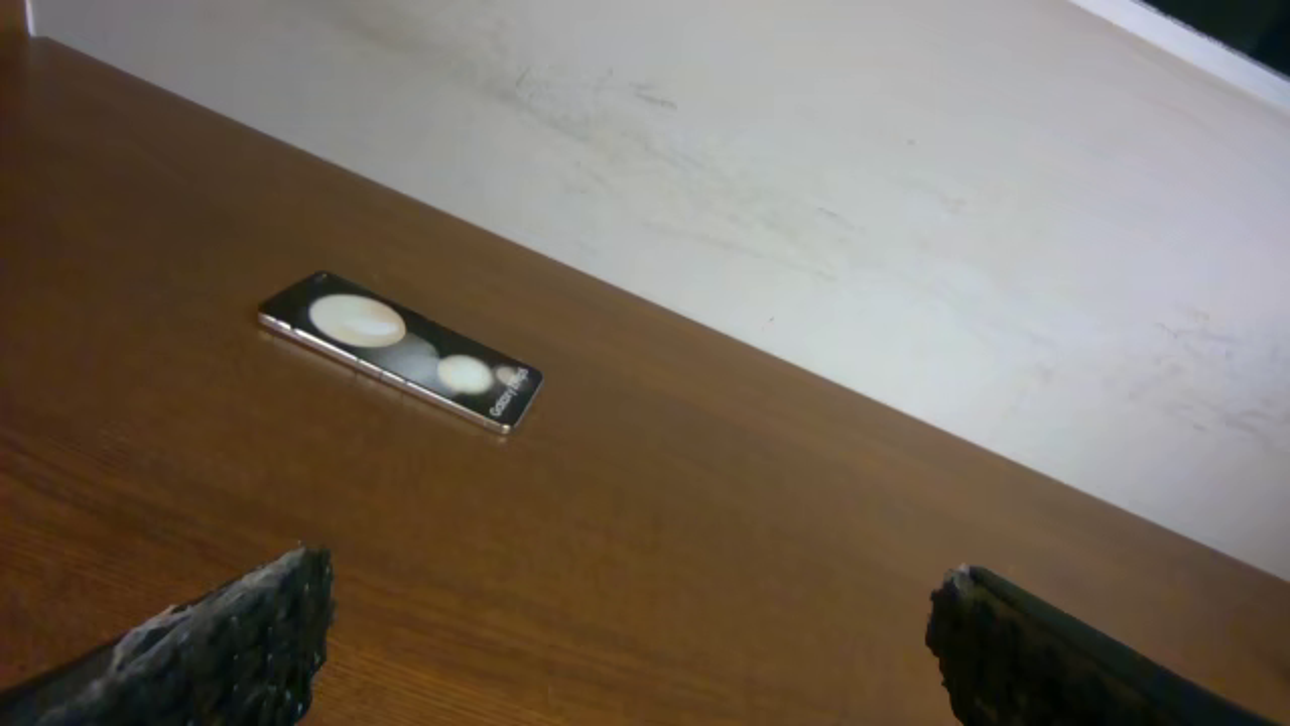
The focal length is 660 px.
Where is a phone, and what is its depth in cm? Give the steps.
Position in the image: (333, 315)
Edge pixels: (282, 292), (527, 407)
Size in pixels = √((527 − 282)² + (407 − 292)²) = 271 px
True size ≈ 16.5 cm
Depth = focal length × true size ÷ size in pixels = 660 × 16.5 ÷ 271 = 40.2 cm
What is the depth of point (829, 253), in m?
0.597
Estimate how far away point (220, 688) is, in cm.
7.2
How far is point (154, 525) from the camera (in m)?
0.254
